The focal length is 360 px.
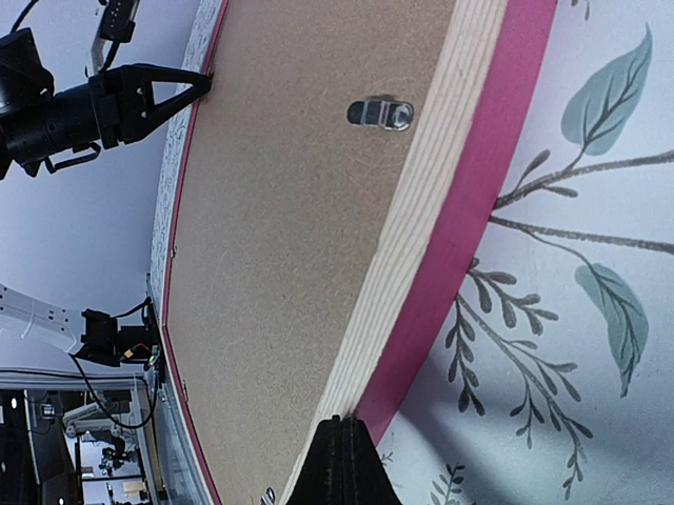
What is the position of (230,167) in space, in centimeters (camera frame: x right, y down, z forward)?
(-6.6, -5.1, 20.8)

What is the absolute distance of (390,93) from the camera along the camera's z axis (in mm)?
96

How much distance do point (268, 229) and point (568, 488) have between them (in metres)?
0.142

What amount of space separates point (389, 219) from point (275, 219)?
2.92 inches

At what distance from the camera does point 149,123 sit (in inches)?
10.19

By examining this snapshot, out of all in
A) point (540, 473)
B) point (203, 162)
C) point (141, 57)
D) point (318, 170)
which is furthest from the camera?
point (141, 57)

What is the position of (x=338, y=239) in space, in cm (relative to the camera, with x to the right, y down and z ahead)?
(0.0, -0.4, 11.2)

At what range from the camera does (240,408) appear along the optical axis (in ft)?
0.589

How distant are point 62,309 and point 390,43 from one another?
2.031ft

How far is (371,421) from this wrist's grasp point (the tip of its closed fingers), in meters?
0.009

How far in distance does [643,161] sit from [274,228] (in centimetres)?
13.2

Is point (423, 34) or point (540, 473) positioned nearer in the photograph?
point (540, 473)

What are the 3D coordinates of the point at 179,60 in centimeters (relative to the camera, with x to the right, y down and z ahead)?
(-33.1, -39.6, 62.5)

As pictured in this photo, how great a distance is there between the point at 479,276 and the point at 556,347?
26 millimetres

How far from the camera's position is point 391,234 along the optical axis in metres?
0.086

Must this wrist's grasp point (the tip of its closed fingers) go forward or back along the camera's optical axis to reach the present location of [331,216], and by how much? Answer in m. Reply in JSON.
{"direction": "forward", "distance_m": 0.022}

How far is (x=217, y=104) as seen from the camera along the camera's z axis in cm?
25.1

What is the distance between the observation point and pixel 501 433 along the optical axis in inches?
2.88

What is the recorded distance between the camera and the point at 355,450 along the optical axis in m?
0.075

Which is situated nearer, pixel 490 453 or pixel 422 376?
pixel 490 453

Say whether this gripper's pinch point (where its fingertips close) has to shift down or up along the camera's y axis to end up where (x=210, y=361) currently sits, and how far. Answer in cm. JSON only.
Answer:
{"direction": "down", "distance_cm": 2.3}

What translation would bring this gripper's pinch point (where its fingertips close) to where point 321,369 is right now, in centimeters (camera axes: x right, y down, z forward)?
(-0.7, -1.3, 2.2)

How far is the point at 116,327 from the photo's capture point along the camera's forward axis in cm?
54.5

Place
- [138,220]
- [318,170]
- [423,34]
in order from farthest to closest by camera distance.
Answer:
[138,220]
[318,170]
[423,34]

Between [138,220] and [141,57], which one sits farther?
[138,220]

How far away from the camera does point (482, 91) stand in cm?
6.5
